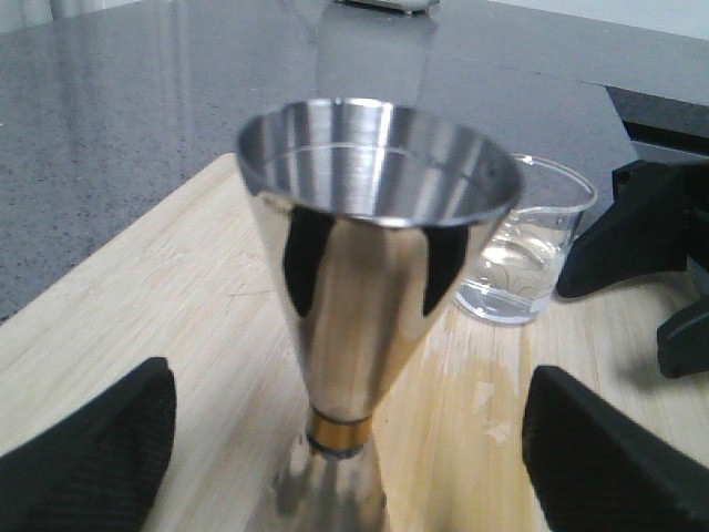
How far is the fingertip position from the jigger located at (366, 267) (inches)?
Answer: Distance is 2.0 in.
